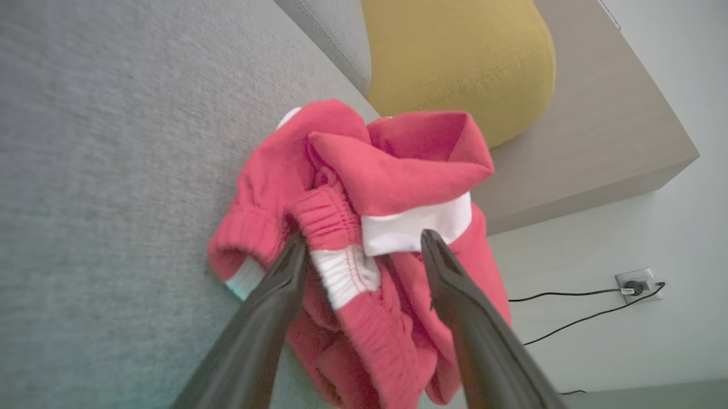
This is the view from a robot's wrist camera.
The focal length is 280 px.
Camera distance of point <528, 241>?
approximately 84.1 cm
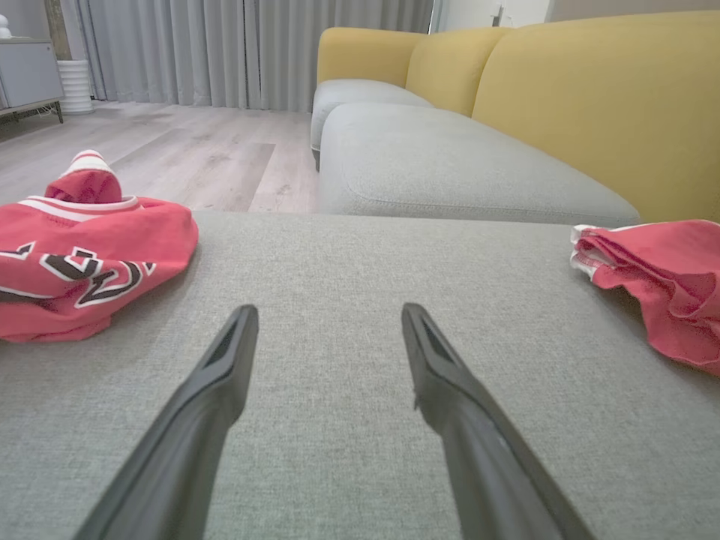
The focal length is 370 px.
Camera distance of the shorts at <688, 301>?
approximately 22.6 cm
